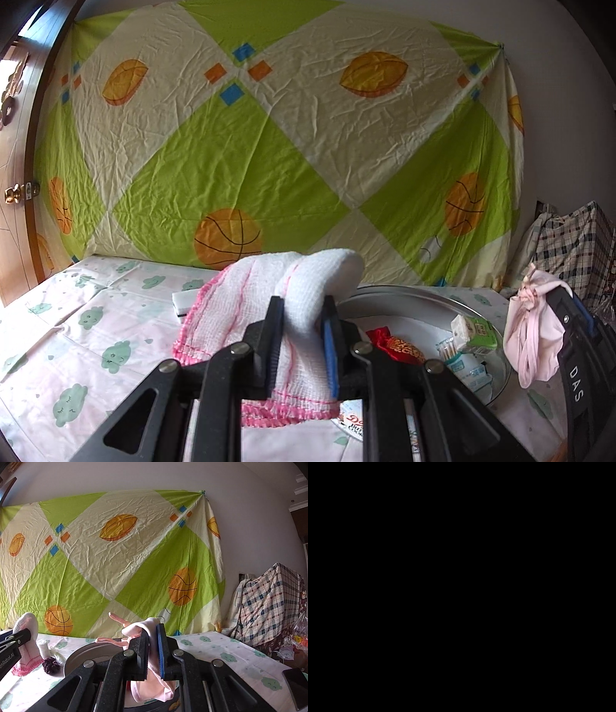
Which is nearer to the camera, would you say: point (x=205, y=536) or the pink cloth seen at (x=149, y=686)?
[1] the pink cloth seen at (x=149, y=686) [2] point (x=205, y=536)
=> 1
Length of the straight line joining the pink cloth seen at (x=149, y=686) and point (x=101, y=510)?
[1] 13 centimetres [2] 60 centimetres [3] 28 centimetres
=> 2
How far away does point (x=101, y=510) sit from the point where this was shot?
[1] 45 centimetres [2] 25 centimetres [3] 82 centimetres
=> 1
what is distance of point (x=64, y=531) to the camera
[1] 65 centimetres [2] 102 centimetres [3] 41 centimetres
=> 3
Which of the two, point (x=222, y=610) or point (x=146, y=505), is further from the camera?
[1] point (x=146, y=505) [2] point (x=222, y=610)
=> 2
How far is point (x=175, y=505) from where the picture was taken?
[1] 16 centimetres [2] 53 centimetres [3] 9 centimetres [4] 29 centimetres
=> 2
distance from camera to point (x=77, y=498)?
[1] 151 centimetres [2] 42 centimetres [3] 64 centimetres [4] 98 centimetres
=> 2
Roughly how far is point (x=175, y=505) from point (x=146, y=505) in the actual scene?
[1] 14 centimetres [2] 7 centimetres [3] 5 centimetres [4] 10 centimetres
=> 1
